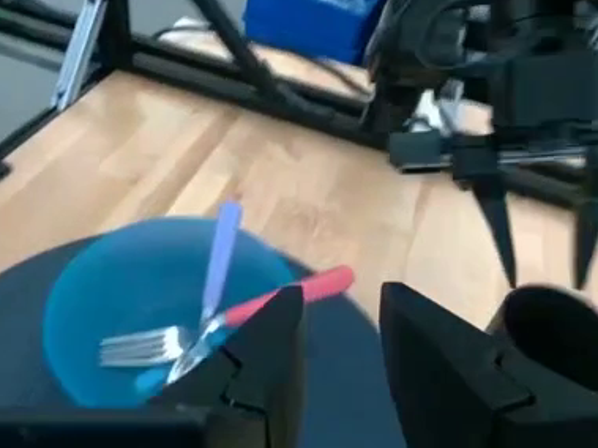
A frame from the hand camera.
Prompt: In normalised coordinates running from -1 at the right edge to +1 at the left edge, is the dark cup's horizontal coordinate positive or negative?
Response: negative

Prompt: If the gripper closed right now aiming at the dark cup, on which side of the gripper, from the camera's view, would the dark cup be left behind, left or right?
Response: right

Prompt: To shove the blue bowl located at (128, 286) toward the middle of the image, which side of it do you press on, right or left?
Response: left

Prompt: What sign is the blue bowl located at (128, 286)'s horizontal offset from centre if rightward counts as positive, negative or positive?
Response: negative

